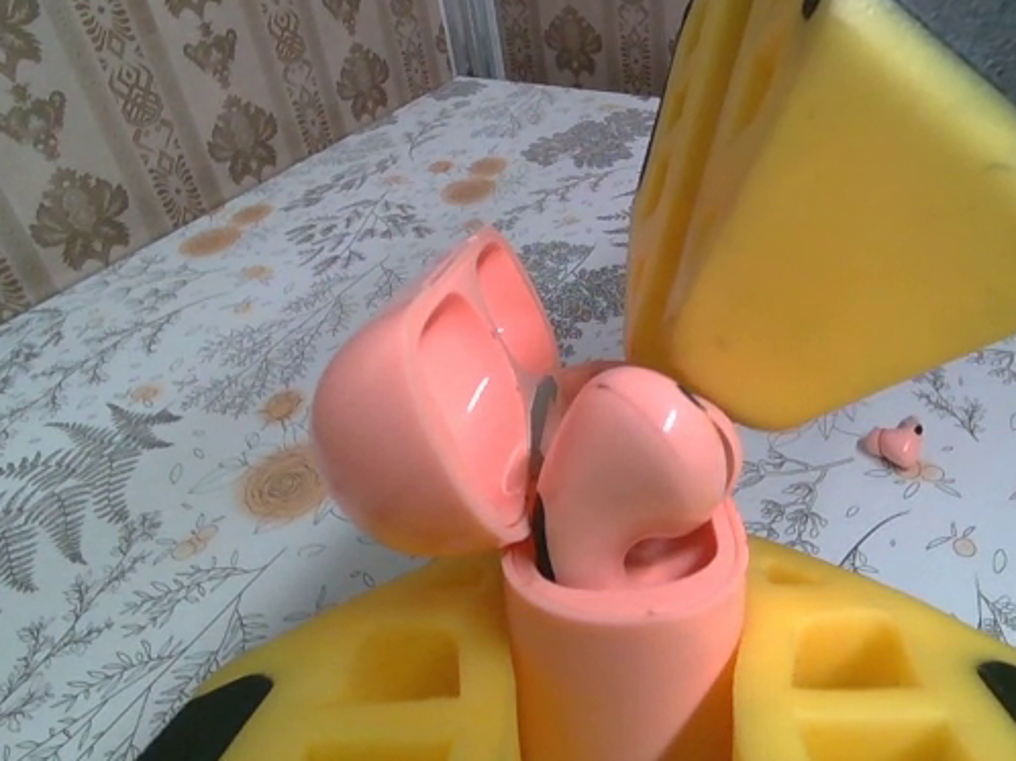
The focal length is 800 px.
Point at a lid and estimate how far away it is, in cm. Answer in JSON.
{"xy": [423, 404], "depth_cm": 6.1}
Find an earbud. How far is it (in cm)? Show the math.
Pixel: (639, 460)
Opposite edges: (544, 452), (707, 518)
Size in pixels = √((707 - 544)² + (518 - 452)²) = 176 px
Actual size ≈ 1.5 cm
Distance from the camera = focal length · actual size / size in pixels = 800 · 1.5 / 176 = 6.8 cm
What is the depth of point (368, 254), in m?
0.518
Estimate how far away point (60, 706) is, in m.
0.270
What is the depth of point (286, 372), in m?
0.418
